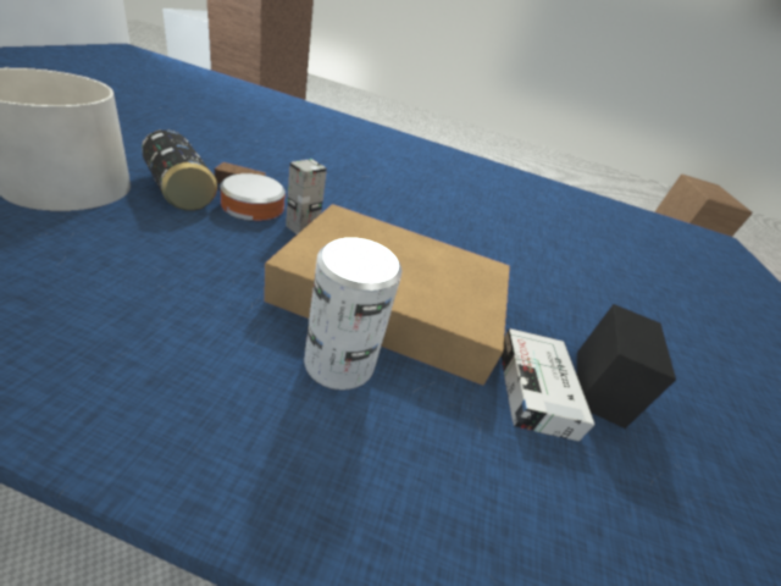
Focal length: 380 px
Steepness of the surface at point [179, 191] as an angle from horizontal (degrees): 90
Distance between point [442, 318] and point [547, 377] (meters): 0.117
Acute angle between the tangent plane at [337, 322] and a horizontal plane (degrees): 90
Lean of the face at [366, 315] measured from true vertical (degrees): 0
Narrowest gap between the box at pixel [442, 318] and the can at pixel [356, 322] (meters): 0.008
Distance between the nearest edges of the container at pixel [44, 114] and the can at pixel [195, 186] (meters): 0.022
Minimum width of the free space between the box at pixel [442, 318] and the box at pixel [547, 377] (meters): 0.012
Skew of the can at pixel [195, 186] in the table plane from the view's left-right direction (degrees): 54
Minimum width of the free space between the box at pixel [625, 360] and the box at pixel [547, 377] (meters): 0.009
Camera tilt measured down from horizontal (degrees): 37
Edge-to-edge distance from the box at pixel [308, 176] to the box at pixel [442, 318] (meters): 0.019
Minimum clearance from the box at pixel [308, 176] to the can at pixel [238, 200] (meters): 0.020
